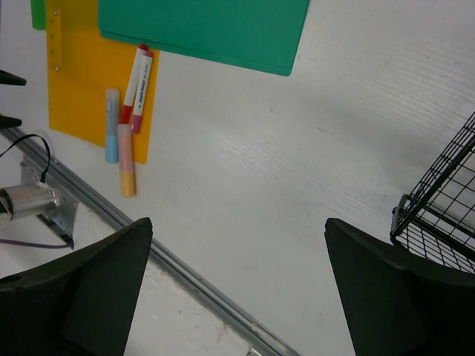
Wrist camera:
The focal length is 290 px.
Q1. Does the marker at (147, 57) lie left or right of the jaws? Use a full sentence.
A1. For alignment with the marker at (147, 57), the direction of travel is left.

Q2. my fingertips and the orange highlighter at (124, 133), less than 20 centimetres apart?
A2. no

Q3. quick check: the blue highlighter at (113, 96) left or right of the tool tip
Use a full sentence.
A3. With respect to the fingers, the blue highlighter at (113, 96) is located on the left.

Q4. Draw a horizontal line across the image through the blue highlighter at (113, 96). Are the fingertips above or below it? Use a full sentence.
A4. The fingertips appear below the blue highlighter at (113, 96) in the image.

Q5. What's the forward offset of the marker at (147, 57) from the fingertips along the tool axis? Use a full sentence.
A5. The forward offset of the marker at (147, 57) from the gripper's fingertips along the tool axis is 32 centimetres.

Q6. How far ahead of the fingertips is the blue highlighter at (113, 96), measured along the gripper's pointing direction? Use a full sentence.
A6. Along where the gripper points, the separation between its tips and the blue highlighter at (113, 96) is 31 centimetres.

